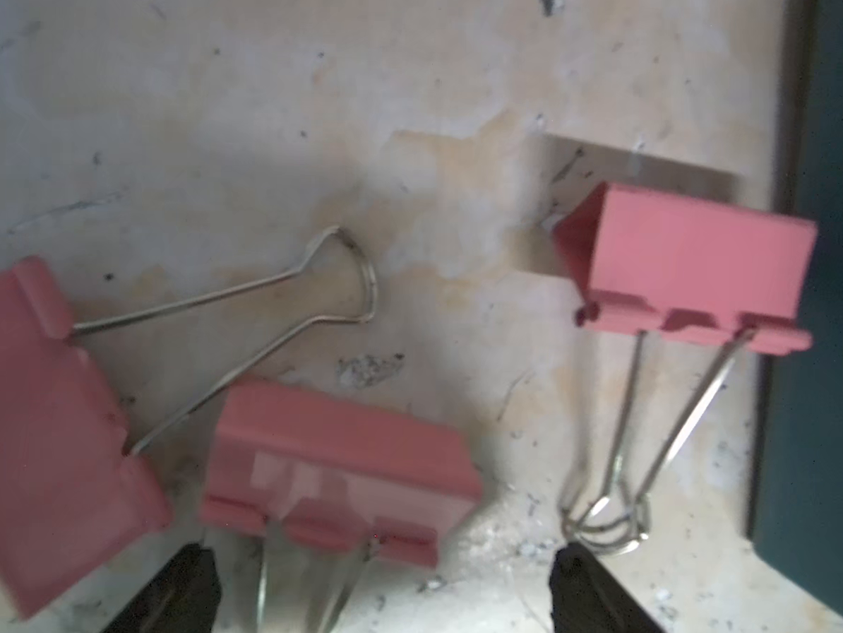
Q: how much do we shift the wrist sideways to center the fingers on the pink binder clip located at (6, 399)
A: It comes to 2.5 inches left.
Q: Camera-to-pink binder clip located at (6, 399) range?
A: Its depth is about 3.1 inches.
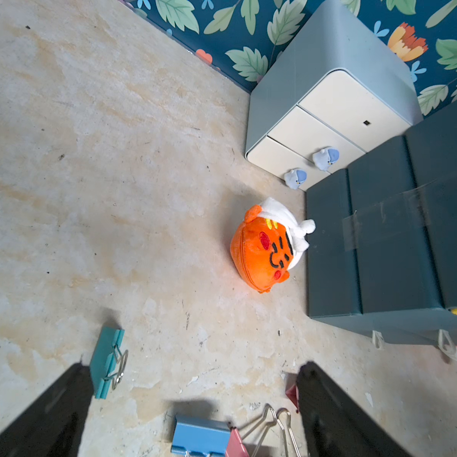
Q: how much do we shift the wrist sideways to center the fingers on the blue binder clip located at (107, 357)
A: It comes to 3.1 inches left.
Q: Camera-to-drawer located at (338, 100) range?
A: Its depth is about 11.6 inches.
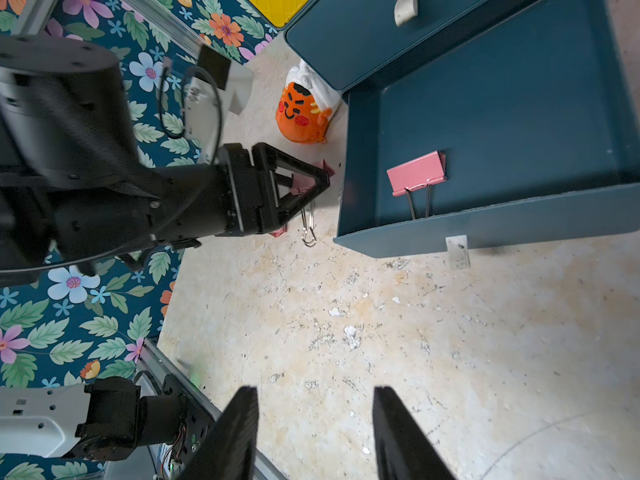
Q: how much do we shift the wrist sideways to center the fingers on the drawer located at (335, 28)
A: It comes to 0.7 inches right.
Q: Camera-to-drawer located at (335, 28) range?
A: Its depth is about 8.3 inches.
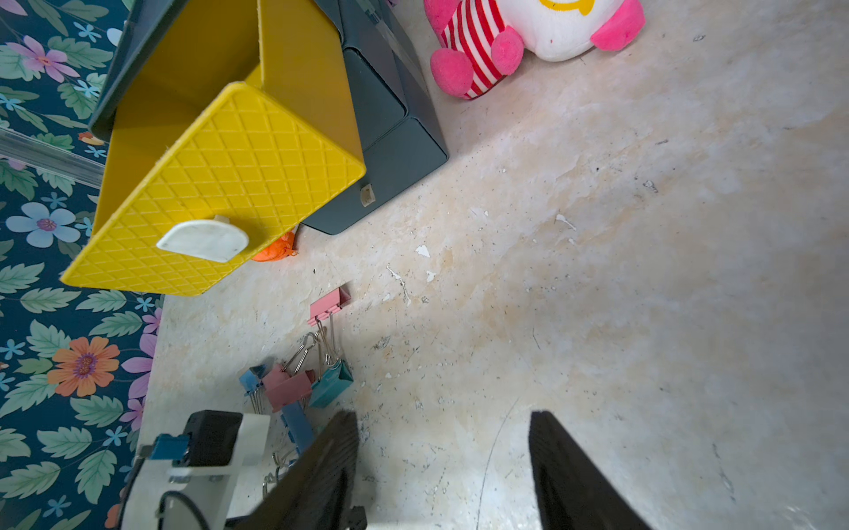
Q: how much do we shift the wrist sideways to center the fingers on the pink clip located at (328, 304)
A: It comes to 5.0 inches left.
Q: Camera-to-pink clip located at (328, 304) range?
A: Its depth is about 13.3 inches.
